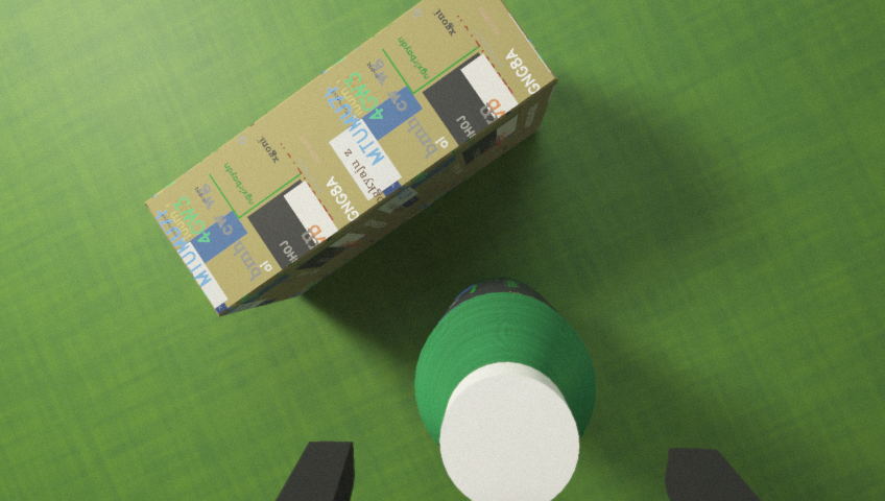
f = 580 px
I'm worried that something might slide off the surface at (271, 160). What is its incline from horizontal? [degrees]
0°

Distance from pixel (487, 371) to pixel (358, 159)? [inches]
4.2 inches

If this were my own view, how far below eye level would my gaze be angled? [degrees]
85°

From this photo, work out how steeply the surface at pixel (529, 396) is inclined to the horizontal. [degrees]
0°

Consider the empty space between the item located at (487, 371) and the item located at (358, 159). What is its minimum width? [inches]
1.8 inches

